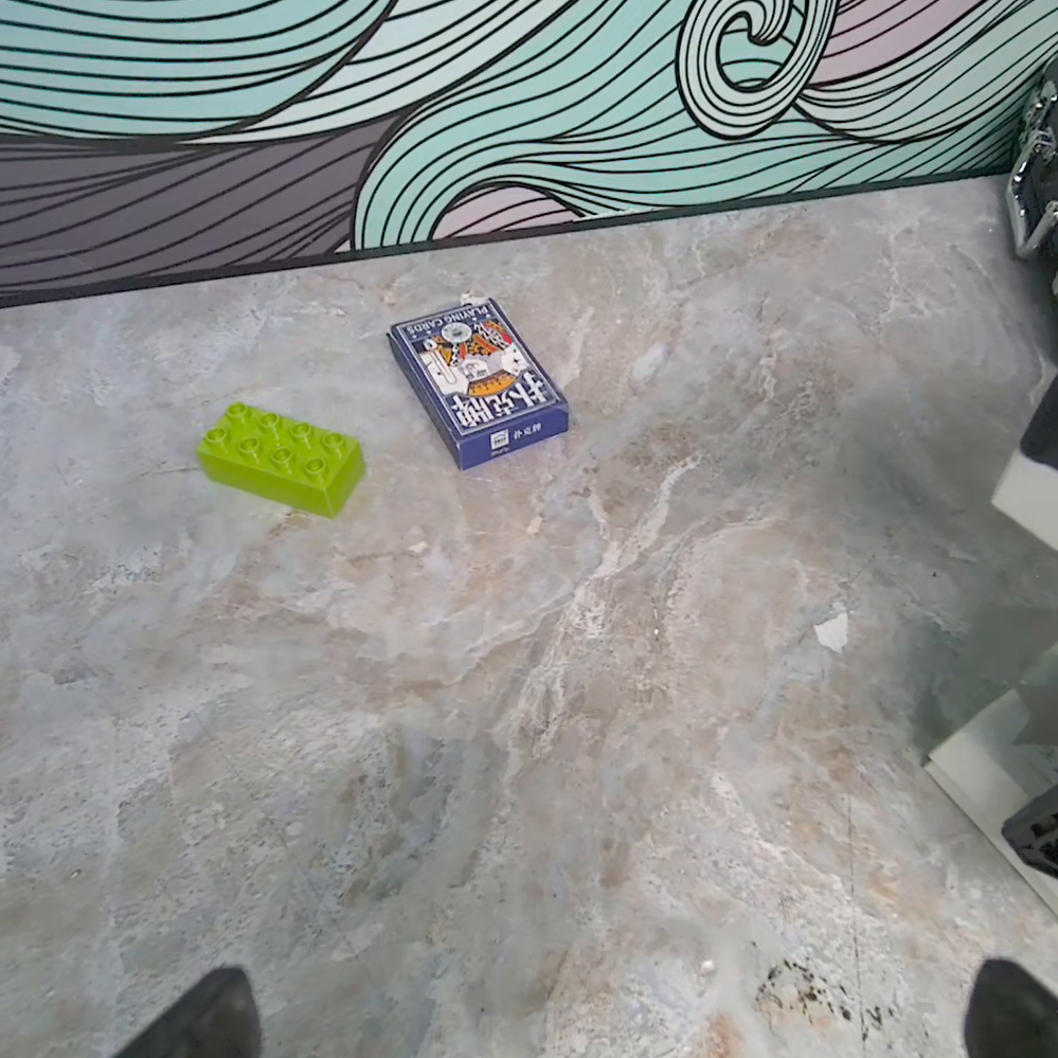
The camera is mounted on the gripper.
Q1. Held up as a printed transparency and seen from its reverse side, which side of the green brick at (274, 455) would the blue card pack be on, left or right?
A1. left

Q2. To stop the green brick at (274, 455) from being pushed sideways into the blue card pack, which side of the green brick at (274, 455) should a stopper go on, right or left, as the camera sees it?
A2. right

